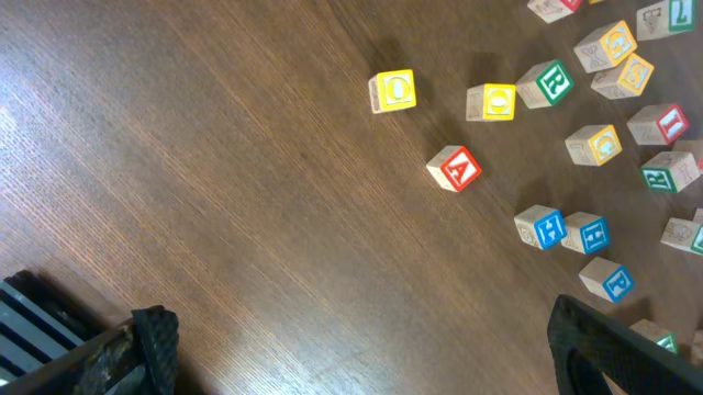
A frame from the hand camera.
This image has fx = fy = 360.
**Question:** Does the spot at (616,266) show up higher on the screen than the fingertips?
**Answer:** yes

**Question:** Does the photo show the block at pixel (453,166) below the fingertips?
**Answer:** no

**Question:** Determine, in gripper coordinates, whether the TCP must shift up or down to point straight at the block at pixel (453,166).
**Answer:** down

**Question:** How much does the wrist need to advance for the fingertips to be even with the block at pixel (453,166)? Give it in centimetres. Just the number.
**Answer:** 22.1

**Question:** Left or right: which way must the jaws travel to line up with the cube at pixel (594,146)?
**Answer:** right

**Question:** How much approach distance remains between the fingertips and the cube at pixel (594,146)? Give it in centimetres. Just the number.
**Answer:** 25.3

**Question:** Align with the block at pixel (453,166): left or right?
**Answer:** right

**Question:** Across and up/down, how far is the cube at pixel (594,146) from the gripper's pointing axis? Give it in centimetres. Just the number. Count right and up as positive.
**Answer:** [23.1, -3.1]

